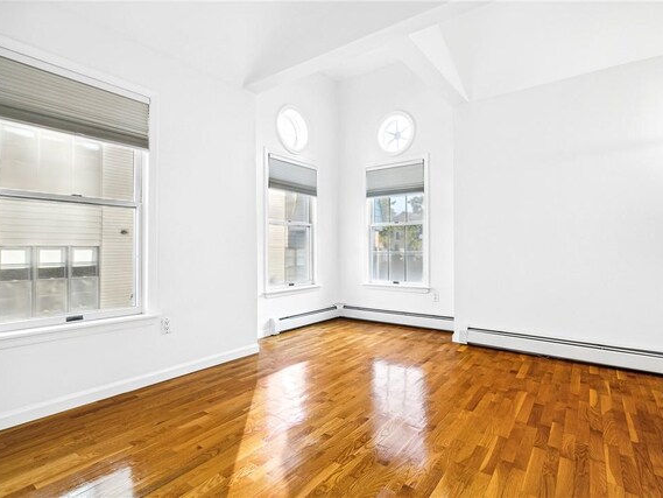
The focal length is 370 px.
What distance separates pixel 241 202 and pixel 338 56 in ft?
5.51

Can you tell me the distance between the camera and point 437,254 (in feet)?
16.5

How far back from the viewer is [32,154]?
258 cm

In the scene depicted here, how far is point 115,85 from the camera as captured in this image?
2.91m

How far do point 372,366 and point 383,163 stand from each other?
315 cm

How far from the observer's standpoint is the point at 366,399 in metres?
2.71

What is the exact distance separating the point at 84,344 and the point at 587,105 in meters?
4.95

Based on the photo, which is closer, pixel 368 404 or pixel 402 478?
pixel 402 478

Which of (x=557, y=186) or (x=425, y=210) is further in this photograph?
(x=425, y=210)

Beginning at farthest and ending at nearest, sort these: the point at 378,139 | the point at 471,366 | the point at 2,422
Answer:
the point at 378,139
the point at 471,366
the point at 2,422

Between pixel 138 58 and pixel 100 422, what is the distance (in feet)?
8.95

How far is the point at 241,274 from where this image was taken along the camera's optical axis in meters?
3.84

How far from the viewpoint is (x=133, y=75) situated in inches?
118

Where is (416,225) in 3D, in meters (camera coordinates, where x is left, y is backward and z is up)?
(-1.24, -5.25, 0.34)

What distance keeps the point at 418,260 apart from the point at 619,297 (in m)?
2.39

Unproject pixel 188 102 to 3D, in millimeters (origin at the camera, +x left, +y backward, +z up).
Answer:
(1292, -3373, 1330)

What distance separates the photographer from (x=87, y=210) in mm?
2864

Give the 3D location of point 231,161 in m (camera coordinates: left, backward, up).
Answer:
(1.00, -3.72, 0.88)

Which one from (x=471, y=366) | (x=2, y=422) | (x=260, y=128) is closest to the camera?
(x=2, y=422)

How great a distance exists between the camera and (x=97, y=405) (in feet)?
8.83

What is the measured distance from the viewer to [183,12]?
2.97 m

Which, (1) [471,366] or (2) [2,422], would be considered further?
(1) [471,366]

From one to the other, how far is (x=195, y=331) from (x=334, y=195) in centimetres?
322
